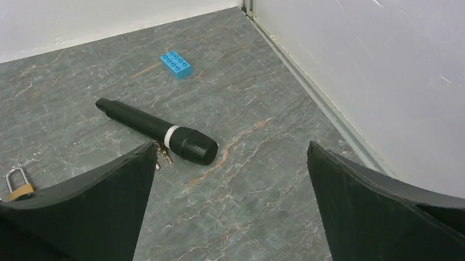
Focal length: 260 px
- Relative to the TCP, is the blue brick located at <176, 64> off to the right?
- No
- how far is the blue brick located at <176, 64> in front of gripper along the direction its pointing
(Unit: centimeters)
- 31.2 centimeters
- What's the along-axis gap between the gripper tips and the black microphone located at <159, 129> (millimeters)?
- 146 millimeters
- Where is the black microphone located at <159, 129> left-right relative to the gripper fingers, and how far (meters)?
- Left 0.106 meters
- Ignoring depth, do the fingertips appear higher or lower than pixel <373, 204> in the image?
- Higher
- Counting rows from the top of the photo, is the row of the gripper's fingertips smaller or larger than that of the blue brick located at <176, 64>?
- Larger
